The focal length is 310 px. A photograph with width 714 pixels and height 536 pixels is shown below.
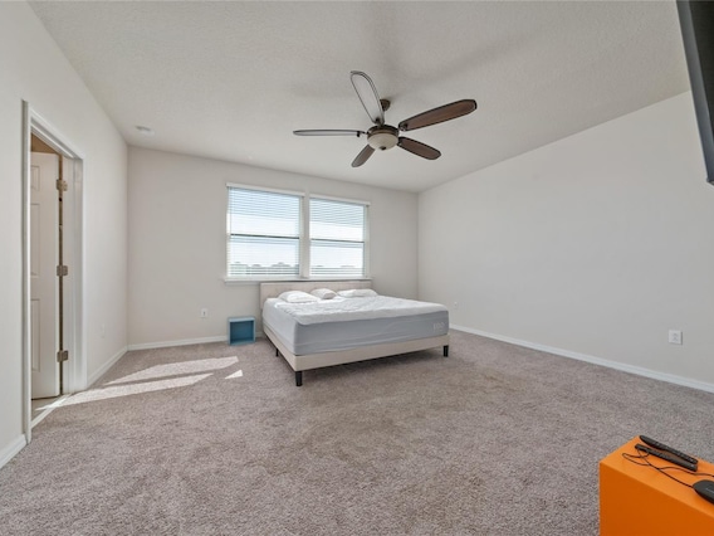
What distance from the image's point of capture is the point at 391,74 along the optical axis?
2426 mm

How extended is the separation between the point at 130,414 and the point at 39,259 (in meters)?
1.46

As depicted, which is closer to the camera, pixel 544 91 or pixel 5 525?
pixel 5 525

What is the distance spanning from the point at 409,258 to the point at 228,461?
15.6ft

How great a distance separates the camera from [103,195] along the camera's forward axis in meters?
3.11

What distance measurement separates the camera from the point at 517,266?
4.07 metres

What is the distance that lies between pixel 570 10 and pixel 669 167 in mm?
1898

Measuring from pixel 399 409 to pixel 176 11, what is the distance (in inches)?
118

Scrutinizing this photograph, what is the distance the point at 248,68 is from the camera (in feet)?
7.88

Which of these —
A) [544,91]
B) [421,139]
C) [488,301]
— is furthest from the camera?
[488,301]

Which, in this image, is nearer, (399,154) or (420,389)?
(420,389)

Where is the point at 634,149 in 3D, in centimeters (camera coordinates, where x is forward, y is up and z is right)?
(292, 117, 274)

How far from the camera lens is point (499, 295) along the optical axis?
14.2 feet

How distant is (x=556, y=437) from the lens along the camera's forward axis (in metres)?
1.82

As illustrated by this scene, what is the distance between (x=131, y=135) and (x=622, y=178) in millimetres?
5397

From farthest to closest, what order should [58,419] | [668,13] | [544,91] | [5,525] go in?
[544,91] → [58,419] → [668,13] → [5,525]

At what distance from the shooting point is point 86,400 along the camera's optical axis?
95.8 inches

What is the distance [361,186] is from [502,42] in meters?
3.46

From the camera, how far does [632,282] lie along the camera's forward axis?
2.96 meters

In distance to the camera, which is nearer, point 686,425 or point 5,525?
point 5,525

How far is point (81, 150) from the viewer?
2593mm

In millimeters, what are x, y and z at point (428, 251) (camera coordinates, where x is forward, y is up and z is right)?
(5723, 320, 1353)

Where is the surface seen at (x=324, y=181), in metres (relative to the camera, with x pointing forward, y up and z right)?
(5.09, 1.43, -0.52)
